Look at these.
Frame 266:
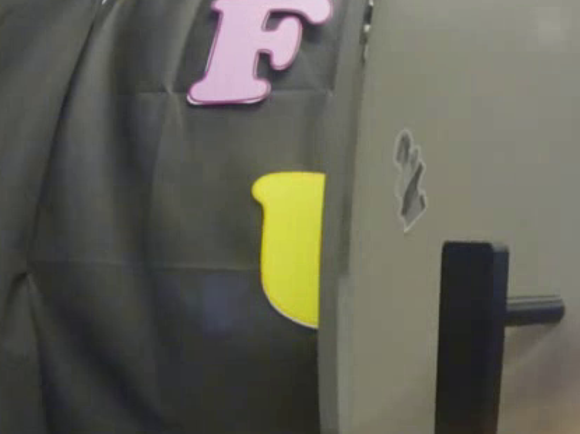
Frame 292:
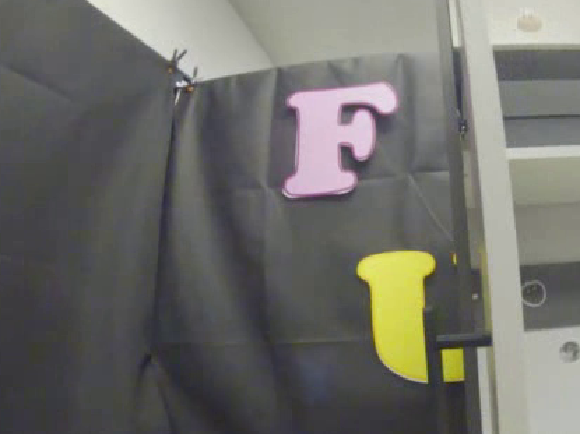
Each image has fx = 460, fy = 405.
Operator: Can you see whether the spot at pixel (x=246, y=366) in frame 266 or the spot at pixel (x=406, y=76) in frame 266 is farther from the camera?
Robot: the spot at pixel (x=246, y=366) in frame 266
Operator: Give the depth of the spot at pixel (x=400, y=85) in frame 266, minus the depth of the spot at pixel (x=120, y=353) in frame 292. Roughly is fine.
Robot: -68 cm
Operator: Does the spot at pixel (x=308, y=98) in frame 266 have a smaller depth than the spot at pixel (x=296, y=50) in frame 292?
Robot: yes
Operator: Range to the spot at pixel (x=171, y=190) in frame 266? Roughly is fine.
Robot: 96 cm
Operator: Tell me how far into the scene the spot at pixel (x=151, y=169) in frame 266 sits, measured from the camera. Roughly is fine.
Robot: 97 cm
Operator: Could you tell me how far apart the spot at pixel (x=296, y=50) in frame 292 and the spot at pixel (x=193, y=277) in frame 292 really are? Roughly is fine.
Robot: 226 cm
